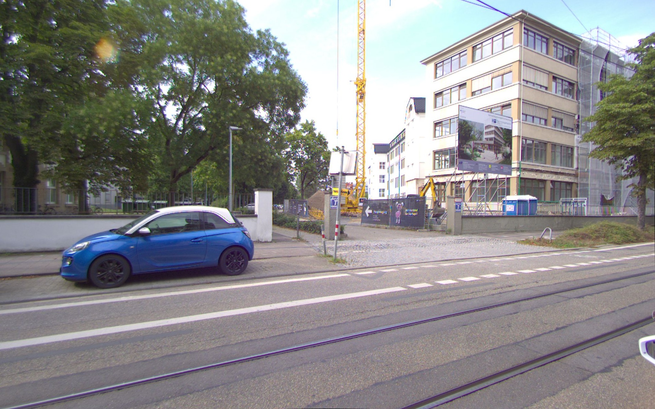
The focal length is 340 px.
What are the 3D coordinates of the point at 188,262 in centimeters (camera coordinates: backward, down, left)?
(-691, 111, 291)

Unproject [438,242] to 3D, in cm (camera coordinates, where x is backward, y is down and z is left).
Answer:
(-1393, 141, -450)

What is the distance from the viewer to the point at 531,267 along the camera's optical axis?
8.40 m

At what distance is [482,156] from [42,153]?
24.3 m

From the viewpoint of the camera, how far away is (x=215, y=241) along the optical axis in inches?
283

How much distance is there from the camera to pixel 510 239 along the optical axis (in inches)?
613

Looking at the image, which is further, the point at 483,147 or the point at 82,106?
the point at 483,147

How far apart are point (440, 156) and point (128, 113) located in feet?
125

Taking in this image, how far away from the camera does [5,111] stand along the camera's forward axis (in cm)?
1454

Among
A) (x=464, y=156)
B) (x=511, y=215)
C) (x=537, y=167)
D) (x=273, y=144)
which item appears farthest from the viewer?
(x=537, y=167)

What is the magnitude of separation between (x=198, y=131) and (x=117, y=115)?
4886 millimetres

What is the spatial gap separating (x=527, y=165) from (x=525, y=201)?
1640 cm

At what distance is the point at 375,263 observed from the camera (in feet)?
29.5

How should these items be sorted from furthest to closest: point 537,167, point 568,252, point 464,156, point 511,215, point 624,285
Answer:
point 537,167 > point 511,215 > point 464,156 > point 568,252 > point 624,285

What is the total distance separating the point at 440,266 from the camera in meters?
8.51

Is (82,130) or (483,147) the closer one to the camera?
(82,130)

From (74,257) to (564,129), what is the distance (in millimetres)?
48474

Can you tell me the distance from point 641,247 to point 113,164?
2570 centimetres

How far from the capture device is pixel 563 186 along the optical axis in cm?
4102

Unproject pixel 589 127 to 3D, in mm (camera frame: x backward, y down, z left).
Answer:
(-21870, -4971, -16886)

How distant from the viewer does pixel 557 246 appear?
14006mm

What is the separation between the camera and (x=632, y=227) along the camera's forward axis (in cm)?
1839

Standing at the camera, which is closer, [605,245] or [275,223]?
[605,245]
